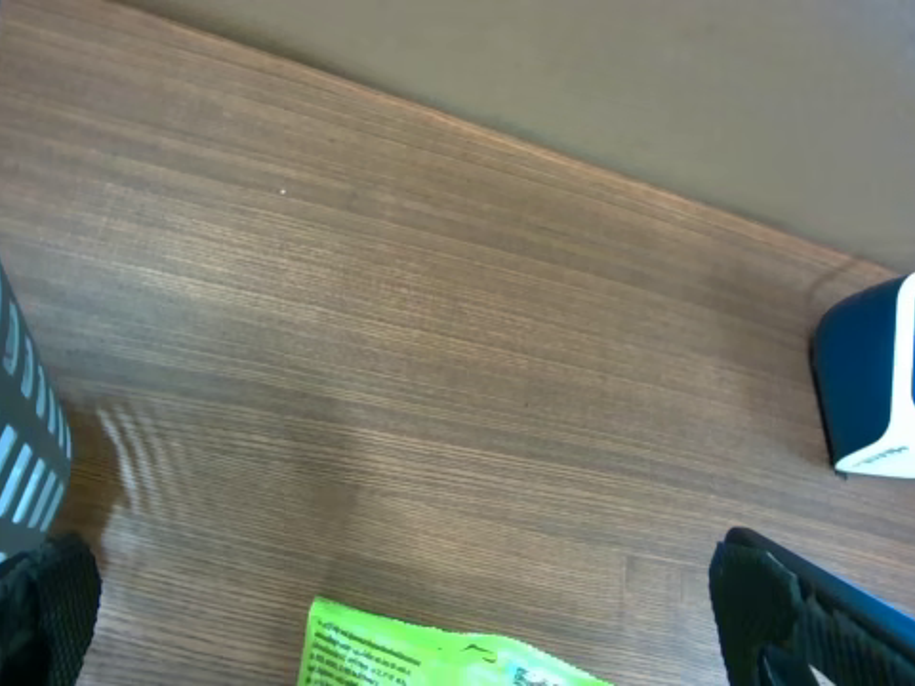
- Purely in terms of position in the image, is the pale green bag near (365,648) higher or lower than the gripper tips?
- lower
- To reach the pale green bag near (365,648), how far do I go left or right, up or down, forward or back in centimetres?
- 2.0 centimeters left / 18.5 centimeters down / 12.8 centimeters forward
